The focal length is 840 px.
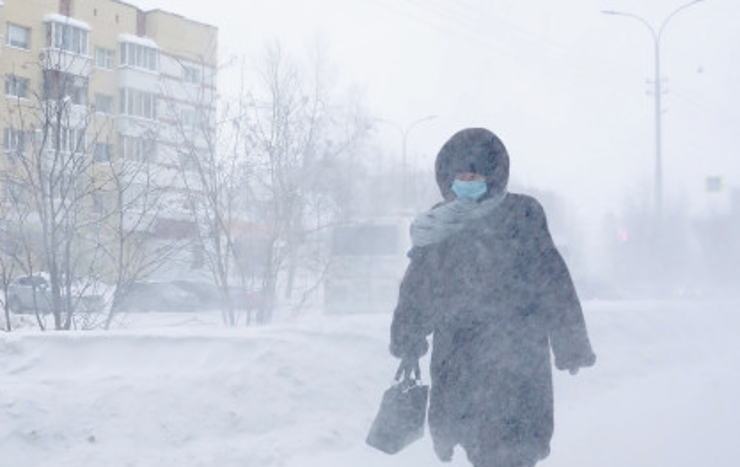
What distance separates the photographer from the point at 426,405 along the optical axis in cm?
427

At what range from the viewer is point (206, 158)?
11158 millimetres

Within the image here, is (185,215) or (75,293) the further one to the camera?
(185,215)

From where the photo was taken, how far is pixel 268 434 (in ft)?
18.4

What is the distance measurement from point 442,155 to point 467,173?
0.68ft

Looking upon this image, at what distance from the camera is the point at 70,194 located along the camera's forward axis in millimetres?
8151

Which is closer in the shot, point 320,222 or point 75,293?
point 75,293

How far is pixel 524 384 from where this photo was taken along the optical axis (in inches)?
161

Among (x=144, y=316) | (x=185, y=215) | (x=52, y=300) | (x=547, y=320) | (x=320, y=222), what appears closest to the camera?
(x=547, y=320)

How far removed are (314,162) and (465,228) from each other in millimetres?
9412

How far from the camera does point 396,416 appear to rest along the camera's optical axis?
162 inches

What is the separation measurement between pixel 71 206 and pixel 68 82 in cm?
125

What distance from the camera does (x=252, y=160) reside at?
11.6m

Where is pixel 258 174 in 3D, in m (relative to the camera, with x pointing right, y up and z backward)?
(-1.58, 0.82, -11.78)

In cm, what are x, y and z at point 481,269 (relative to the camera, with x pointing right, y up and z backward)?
(54, -17, -409)

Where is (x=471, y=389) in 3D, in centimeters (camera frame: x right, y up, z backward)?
(50, -77, -415)

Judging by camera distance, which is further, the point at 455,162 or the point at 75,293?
the point at 75,293

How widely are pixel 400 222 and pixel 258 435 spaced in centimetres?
1448

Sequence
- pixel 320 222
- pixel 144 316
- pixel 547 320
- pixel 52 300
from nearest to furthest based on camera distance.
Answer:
pixel 547 320 → pixel 52 300 → pixel 320 222 → pixel 144 316

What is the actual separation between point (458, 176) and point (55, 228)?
17.1 ft

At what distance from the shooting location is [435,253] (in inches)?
164

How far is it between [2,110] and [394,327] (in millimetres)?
5908

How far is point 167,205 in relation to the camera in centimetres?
998
